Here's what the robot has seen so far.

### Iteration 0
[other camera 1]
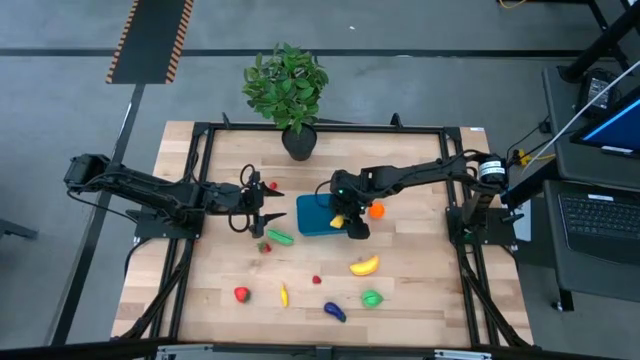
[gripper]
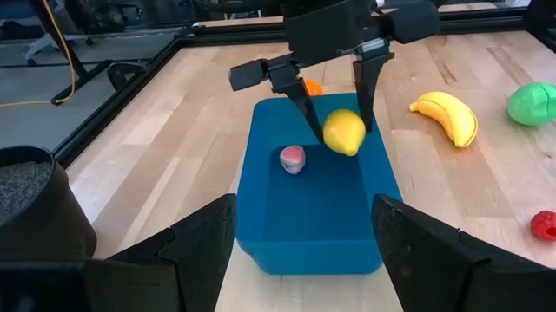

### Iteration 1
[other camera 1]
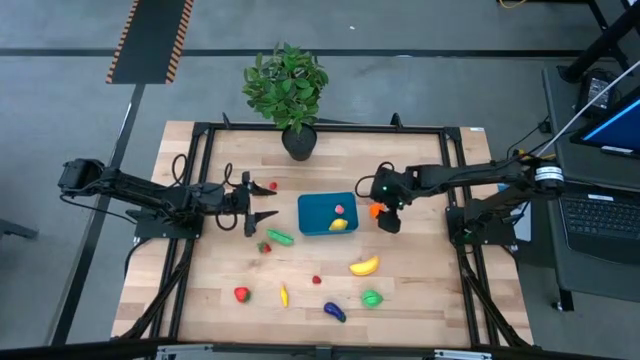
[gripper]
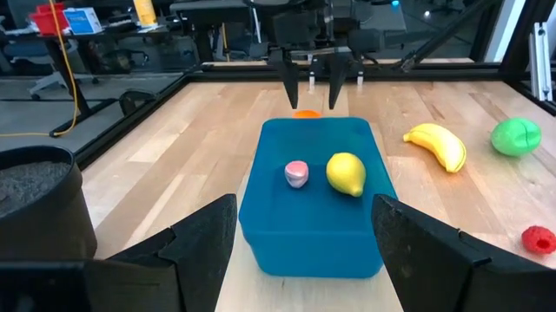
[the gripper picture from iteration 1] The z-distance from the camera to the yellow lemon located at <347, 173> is 305mm.
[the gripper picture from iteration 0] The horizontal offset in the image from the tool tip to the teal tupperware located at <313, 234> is 20mm right.
